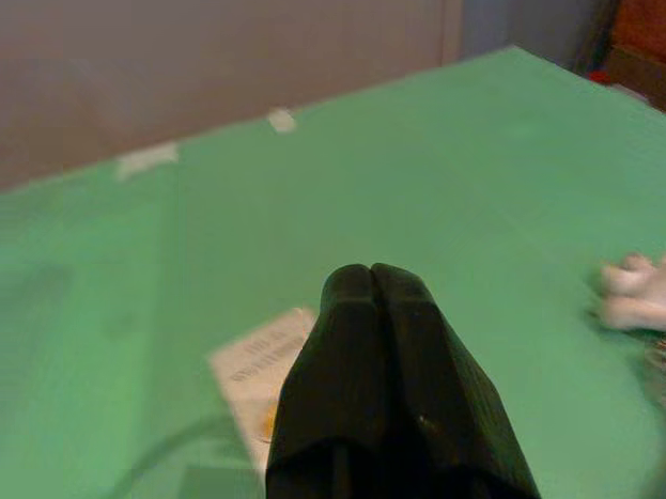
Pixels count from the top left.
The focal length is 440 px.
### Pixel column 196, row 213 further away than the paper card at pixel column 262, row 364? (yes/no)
yes

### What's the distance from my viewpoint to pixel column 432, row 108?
It's about 381mm away.

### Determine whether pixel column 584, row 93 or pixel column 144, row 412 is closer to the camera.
Pixel column 144, row 412 is closer.

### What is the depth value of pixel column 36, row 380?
246mm, roughly.

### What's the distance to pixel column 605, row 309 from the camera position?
About 201mm from the camera.

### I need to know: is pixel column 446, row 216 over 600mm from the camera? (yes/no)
no

